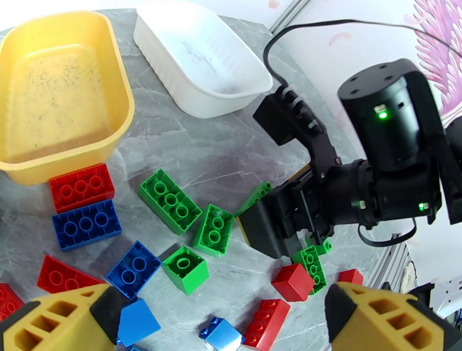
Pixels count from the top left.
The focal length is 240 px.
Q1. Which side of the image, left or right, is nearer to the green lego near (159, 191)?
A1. left

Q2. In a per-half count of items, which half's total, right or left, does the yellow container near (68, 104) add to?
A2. left

